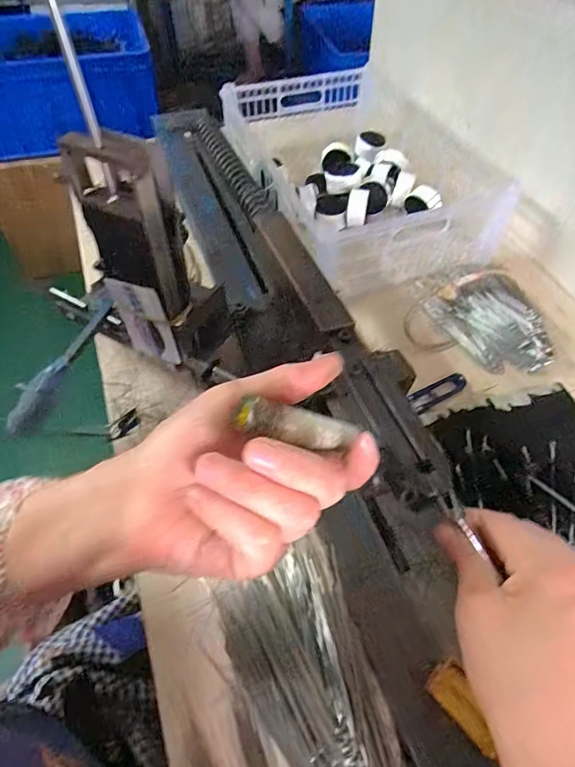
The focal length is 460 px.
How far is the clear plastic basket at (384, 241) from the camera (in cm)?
68.1
